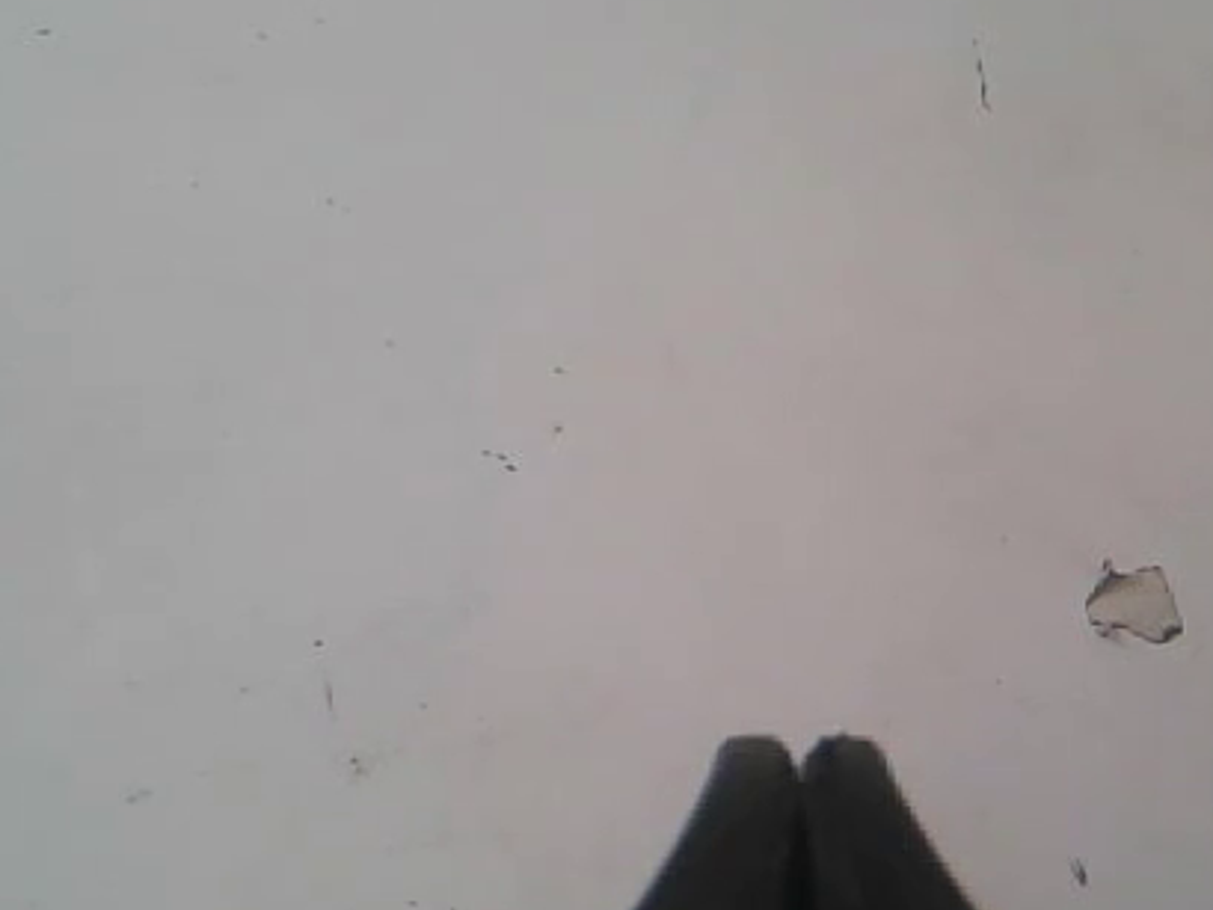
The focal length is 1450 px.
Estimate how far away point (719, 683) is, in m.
0.285
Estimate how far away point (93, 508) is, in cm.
29.7
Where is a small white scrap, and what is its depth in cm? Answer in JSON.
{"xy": [1128, 603], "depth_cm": 31.5}
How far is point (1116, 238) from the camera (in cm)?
41.4
